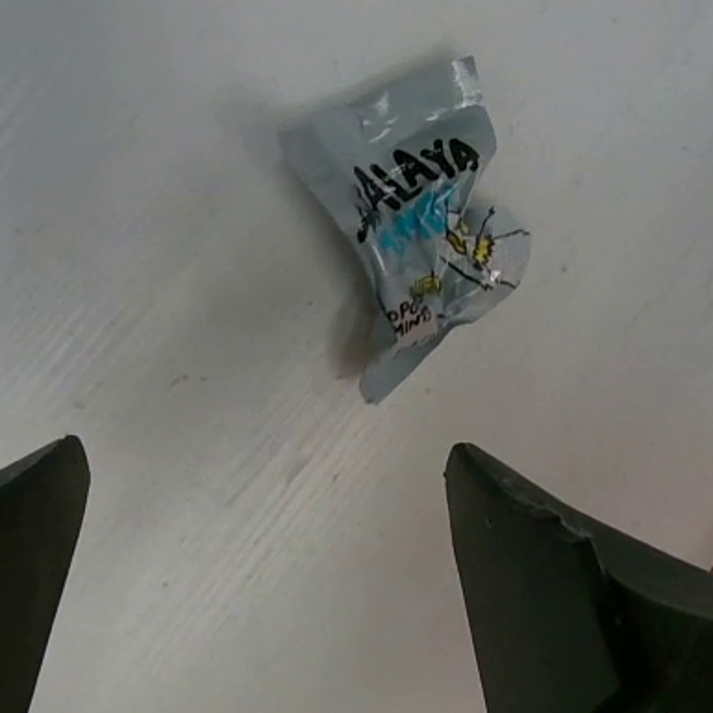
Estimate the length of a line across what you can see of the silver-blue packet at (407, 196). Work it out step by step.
Physical span ~ 8.4 cm
Edges: (373, 90), (450, 329)
Apparent span = sqrt((450 - 373)**2 + (329 - 90)**2) = 251 px
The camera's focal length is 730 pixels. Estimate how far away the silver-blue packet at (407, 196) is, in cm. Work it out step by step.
Distance = focal length * physical span / apparent span = 730 * 8.4 / 251 = 24.4 cm
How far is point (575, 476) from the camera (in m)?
0.29
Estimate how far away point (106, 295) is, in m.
0.23
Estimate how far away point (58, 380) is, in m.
0.23
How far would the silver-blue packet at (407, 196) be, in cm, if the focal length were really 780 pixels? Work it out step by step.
Distance = focal length * physical span / apparent span = 780 * 8.4 / 251 = 26.1 cm
